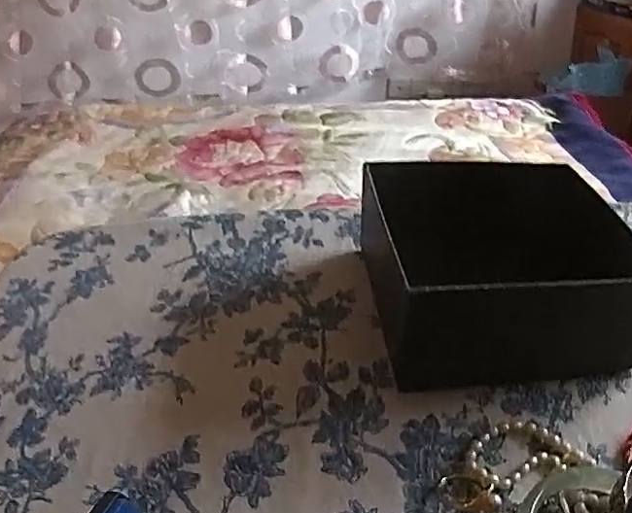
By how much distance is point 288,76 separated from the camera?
84.03 inches

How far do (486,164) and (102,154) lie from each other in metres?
1.065

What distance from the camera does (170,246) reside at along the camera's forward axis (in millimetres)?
375

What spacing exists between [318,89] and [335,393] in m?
2.032

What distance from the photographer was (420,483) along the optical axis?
8.61 inches

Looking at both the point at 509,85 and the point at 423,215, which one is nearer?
the point at 423,215

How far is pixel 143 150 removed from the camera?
126.3 cm

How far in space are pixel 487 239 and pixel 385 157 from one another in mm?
883

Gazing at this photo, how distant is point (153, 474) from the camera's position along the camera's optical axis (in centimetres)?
22.5

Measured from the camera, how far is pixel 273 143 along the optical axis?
1276mm

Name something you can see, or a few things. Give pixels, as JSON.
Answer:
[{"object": "box", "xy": [512, 278]}]

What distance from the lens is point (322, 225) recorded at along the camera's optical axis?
0.388m

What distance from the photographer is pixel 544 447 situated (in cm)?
23.1

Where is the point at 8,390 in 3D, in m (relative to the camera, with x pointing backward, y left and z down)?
(-0.266, 0.156, 0.062)

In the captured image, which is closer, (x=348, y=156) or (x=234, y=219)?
(x=234, y=219)

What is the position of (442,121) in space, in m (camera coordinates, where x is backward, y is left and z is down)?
(-1.379, -0.294, -0.324)

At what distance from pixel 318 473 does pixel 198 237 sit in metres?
0.200

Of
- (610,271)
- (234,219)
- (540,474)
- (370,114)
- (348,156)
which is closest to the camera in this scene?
(540,474)
